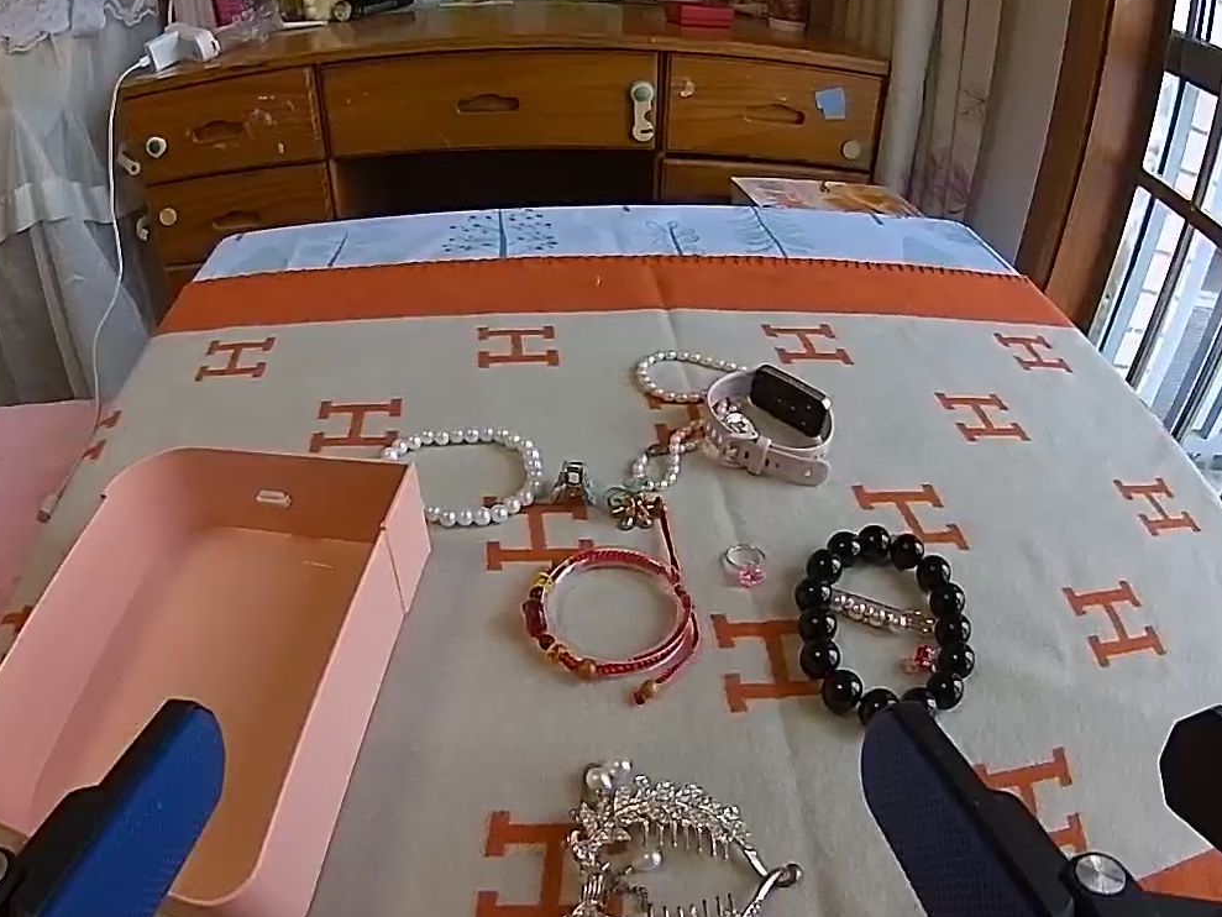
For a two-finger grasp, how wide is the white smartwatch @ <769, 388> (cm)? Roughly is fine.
Roughly 7 cm.

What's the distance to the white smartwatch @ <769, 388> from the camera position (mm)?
I'd say 373 mm.

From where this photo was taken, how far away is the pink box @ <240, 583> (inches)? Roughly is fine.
Estimated at 12 in.

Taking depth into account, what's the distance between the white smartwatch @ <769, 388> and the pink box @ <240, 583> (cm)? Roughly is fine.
About 27 cm.

